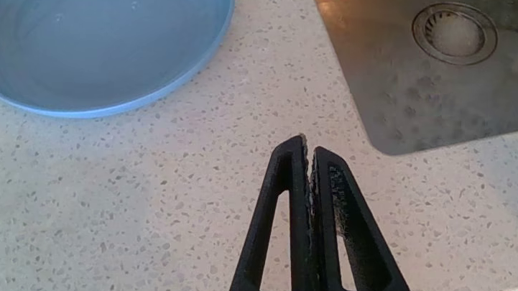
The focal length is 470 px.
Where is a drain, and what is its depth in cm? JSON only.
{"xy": [454, 30], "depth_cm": 61.6}
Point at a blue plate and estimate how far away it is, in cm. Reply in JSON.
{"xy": [96, 16], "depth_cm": 37.8}
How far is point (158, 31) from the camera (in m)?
0.37
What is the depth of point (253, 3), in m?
0.38
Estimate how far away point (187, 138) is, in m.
0.32
